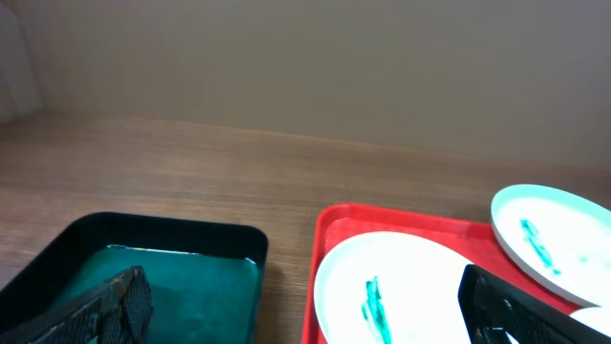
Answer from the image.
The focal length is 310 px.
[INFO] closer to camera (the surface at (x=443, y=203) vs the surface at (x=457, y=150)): The surface at (x=443, y=203).
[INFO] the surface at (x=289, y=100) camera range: 23.3 inches.
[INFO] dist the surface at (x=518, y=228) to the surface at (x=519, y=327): 15.3 inches.
